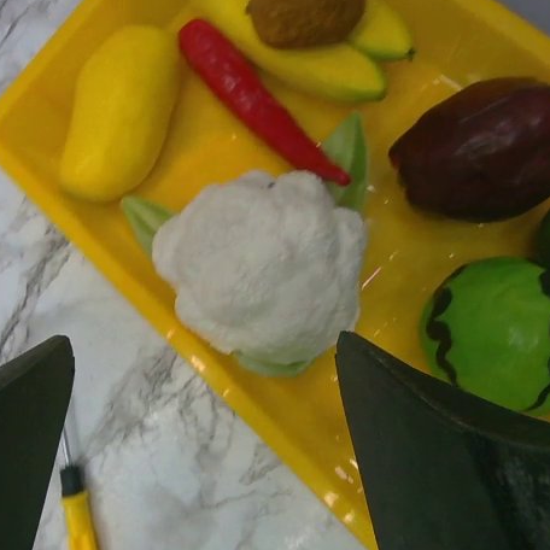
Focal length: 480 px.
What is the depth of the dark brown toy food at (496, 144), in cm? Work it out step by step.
Actual size ≈ 6.8 cm
Endpoints: (463, 90), (533, 206)
Size in the image = √((533 − 463)² + (206 − 90)²) = 135 px
Depth = focal length × actual size ÷ size in the image = 480 × 6.8 ÷ 135 = 24.2 cm
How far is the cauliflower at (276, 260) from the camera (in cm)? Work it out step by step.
Actual size ≈ 10.0 cm
Endpoints: (192, 330), (341, 207)
Size in the image = √((341 − 192)² + (330 − 207)²) = 193 px
Depth = focal length × actual size ÷ size in the image = 480 × 10.0 ÷ 193 = 24.9 cm
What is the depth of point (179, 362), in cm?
32.1
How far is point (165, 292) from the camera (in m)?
0.28
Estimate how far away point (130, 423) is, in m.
0.32
